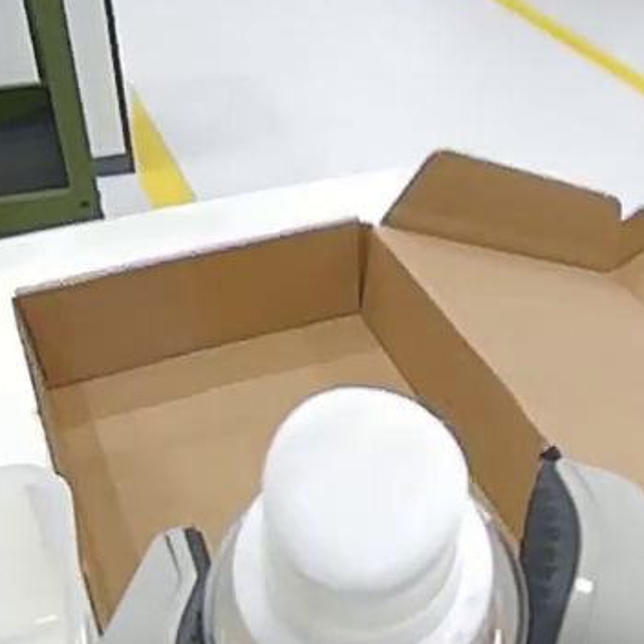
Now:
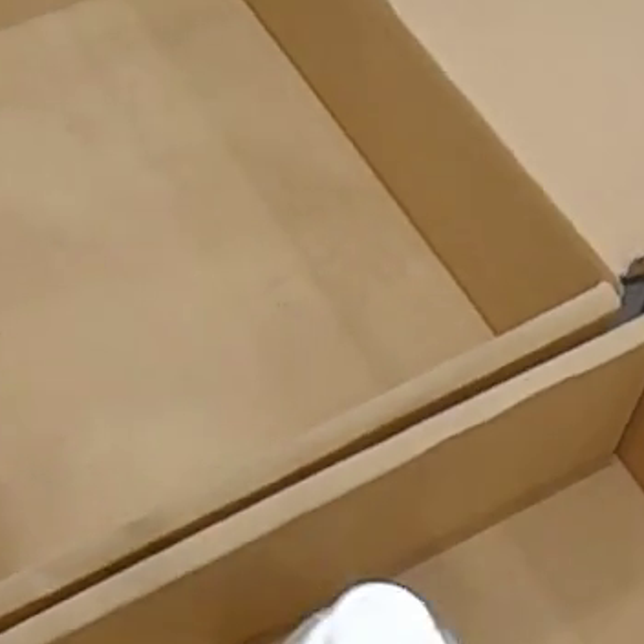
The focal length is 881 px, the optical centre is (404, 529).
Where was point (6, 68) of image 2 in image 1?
[238, 409]
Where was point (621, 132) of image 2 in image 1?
out of view
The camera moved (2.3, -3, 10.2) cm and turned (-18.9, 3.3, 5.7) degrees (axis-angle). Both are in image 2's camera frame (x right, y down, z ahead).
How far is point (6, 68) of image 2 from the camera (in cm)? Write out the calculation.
Match in image 1: (238, 409)
Lens distortion: too large to triangulate
Depth: about 35.1 cm
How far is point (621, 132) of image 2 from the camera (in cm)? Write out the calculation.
Match in image 1: out of view, so can't triangulate
Depth: about 27.4 cm
